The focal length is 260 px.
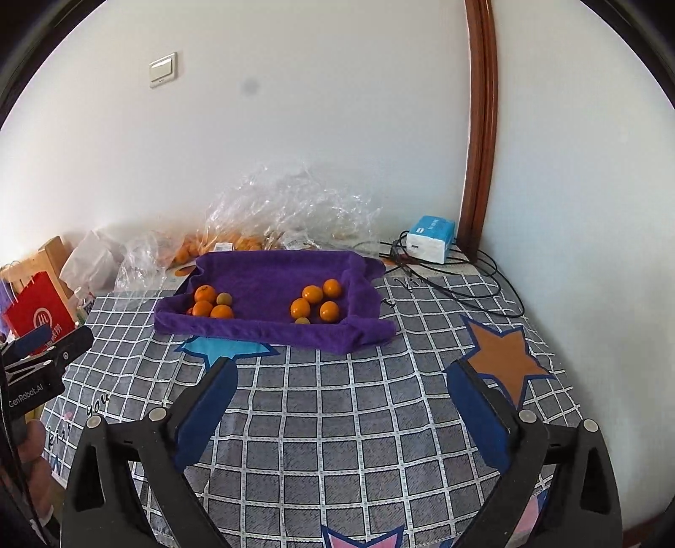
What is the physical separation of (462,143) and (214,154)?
2.064 feet

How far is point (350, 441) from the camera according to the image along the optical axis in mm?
246

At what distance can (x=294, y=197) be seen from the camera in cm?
57.6

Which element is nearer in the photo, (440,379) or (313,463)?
(313,463)

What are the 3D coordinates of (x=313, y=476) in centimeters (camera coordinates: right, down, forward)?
(-3.1, 19.6, 21.5)

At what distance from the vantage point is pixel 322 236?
0.567 meters

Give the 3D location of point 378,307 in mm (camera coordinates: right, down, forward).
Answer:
(57, 34, 419)

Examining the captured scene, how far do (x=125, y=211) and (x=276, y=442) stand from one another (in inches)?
30.52

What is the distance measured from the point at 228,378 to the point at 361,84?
24.71 inches

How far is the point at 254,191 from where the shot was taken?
0.554m

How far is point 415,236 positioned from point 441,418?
0.384 meters

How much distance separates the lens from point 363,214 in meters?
0.566

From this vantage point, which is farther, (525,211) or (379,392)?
(525,211)

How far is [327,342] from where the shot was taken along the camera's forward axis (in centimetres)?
35.2

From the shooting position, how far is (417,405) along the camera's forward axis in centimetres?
27.4

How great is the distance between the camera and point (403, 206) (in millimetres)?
643

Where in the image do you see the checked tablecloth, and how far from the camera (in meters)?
(338, 404), 0.289 meters

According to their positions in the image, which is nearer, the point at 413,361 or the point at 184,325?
the point at 413,361
